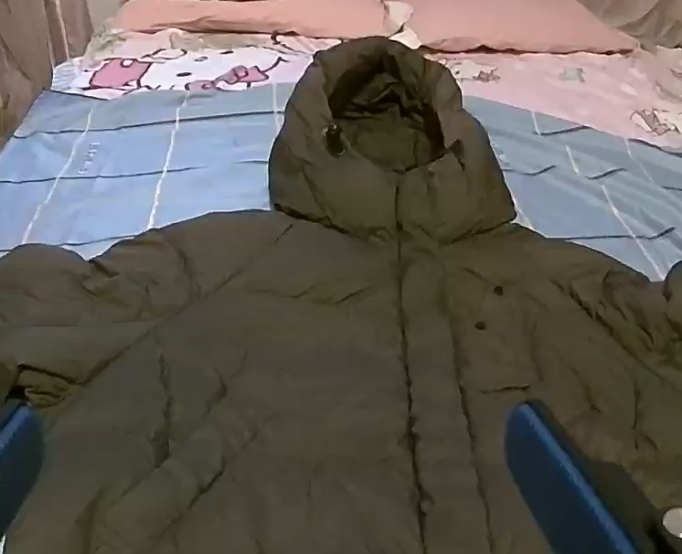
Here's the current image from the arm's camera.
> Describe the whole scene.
A dark olive hooded puffer jacket is spread out on a bed, with its hood toward the pillows. The bed has a blue sheet with pale lines, a pink and white cartoon-print cover and pink pillows. Two blue gripper jaws reach in from the lower part of the view.
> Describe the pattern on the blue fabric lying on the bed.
Pale and dark crossing lines
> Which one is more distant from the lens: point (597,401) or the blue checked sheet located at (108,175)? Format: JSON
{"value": "blue checked sheet located at (108,175)"}
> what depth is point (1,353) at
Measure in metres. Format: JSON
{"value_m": 0.382}
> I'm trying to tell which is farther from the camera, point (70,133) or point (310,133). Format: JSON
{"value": "point (70,133)"}
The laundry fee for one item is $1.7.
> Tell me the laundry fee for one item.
$1.7
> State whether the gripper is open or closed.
The gripper is open, with its two blue-tipped jaws wide apart.
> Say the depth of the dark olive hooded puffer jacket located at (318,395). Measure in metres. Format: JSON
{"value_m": 0.432}
